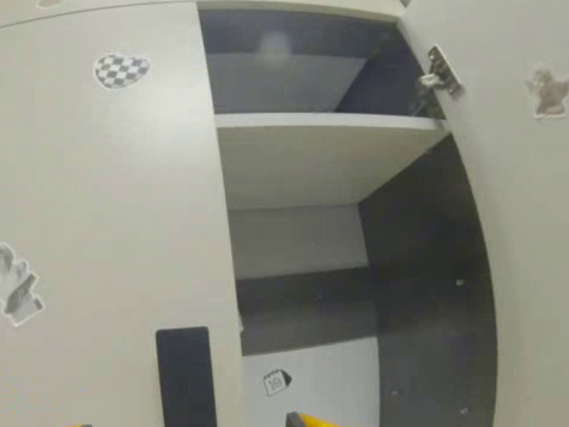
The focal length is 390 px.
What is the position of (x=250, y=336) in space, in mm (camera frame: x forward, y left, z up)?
(520, 42, -198)

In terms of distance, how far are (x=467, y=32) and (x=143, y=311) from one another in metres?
0.398

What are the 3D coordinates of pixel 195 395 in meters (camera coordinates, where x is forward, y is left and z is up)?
(0.187, 0.044, -0.115)

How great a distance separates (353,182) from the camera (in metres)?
0.524

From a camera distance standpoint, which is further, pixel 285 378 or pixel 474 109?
pixel 285 378

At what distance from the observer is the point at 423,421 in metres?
0.427

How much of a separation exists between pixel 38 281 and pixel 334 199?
467mm

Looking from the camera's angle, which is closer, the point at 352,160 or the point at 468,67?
the point at 468,67

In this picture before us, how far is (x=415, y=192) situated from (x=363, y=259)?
0.178 meters

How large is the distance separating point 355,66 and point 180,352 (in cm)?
49.5

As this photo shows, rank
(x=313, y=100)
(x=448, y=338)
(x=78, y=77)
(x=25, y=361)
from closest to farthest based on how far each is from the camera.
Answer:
(x=25, y=361) < (x=78, y=77) < (x=448, y=338) < (x=313, y=100)

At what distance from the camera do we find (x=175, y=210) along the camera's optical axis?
9.26 inches

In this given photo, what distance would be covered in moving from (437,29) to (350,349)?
1.654 ft

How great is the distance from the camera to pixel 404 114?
45.8cm

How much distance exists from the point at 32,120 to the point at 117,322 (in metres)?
0.184

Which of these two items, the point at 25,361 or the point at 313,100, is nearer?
the point at 25,361

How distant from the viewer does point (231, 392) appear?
8.03 inches

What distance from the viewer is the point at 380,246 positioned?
1.863 feet

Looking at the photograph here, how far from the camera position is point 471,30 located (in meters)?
0.305

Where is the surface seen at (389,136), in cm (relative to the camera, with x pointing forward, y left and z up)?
(37.9, -11.1, 8.9)

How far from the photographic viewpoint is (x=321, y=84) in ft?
1.862

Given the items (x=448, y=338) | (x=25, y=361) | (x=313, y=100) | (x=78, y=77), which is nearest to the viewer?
(x=25, y=361)

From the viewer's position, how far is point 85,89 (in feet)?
0.836
